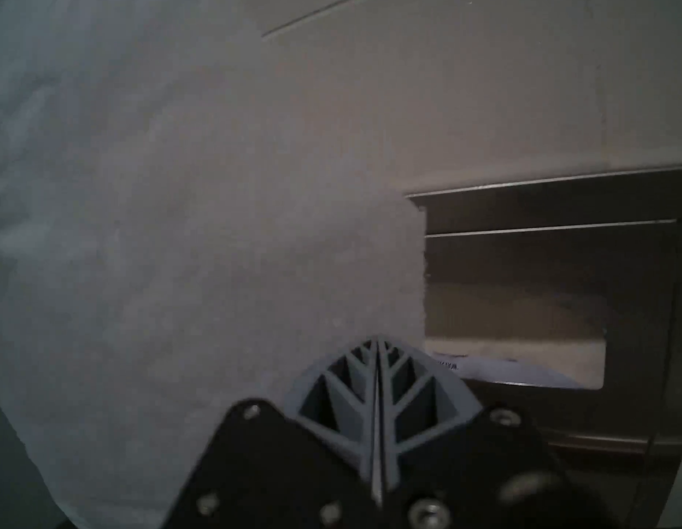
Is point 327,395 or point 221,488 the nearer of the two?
point 221,488

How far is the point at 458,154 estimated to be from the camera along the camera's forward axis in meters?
0.196

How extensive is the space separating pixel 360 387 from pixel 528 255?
14.1 centimetres

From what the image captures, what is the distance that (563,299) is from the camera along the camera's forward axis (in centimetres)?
21.5

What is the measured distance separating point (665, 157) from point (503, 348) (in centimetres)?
16.3

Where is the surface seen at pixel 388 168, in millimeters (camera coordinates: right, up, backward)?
(29, 60, -221)

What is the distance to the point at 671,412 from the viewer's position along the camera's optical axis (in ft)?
0.594

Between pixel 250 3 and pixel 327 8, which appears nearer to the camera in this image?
pixel 327 8

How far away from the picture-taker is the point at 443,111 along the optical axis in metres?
0.190

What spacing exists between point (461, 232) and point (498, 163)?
45 millimetres

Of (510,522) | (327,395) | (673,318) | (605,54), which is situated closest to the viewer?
(510,522)

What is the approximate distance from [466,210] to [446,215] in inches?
0.48

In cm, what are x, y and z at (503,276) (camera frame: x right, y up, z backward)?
(9.7, -0.8, -20.4)

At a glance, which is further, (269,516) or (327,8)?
(327,8)

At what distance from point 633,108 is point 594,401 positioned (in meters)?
0.182

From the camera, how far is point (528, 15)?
150mm

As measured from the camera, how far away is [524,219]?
0.607 ft

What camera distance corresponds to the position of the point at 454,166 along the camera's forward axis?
0.200m

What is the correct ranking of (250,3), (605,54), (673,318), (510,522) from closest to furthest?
(510,522), (605,54), (673,318), (250,3)

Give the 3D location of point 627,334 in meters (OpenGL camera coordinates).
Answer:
(0.164, -0.042, -0.179)

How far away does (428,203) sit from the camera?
210 millimetres

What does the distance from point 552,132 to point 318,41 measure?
0.150 m

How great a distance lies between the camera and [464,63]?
0.573 ft
